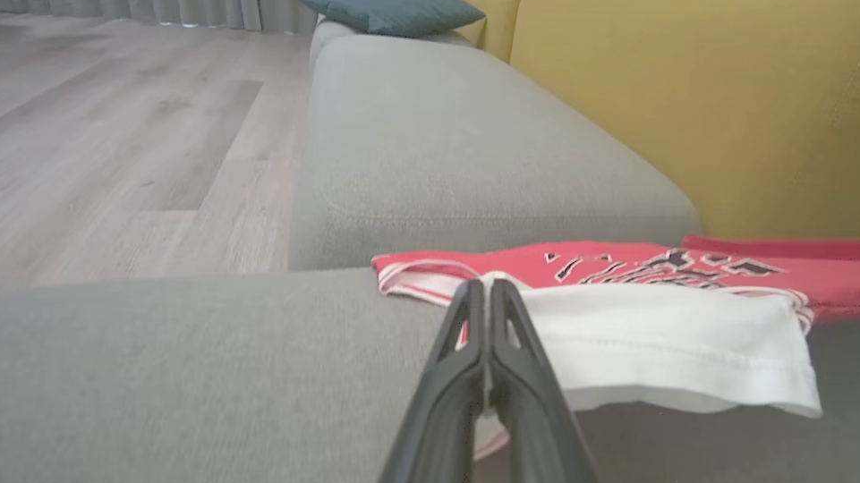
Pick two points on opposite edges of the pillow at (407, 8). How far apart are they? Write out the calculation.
Physical size ≈ 56.8 cm
Edge pixels: (310, 8), (476, 8)
Size in pixels = 476 - 310 = 166 px
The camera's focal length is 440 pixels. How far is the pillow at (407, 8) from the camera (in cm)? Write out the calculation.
Depth = focal length * physical size / size in pixels = 440 * 56.8 / 166 = 150.6 cm
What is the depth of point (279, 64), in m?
2.232
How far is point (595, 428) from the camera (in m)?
0.228
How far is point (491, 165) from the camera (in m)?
0.568
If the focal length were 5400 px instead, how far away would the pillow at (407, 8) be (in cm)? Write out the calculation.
Depth = focal length * physical size / size in pixels = 5400 * 56.8 / 166 = 1847.7 cm
